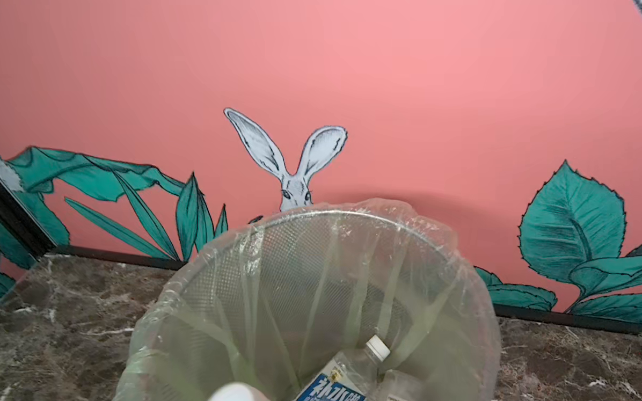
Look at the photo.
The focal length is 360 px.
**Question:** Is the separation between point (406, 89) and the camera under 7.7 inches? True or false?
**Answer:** false

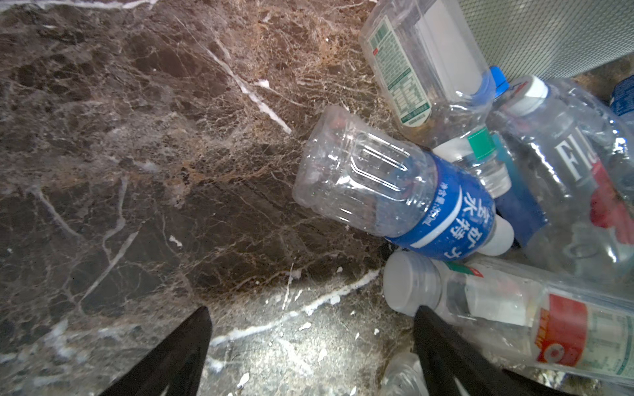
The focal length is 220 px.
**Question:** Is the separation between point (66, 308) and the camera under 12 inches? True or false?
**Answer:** true

